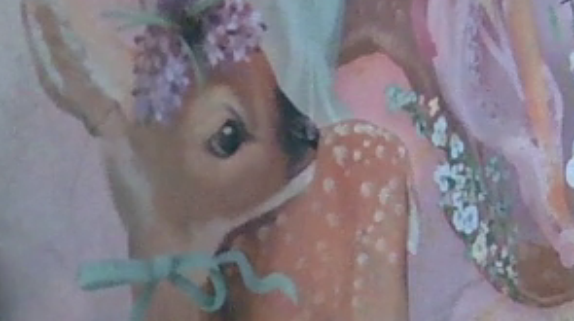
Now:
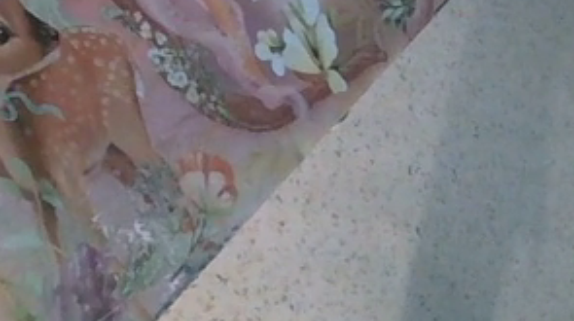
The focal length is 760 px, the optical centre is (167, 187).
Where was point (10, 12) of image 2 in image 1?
moved
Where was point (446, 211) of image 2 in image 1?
out of view
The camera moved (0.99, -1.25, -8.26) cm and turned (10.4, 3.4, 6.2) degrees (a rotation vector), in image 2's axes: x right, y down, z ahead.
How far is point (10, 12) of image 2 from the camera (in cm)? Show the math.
In image 1: it moved, so can't triangulate
Depth by eye ≈ 14.9 cm
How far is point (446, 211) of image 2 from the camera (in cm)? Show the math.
In image 1: out of view, so can't triangulate
Depth by eye ≈ 42.1 cm
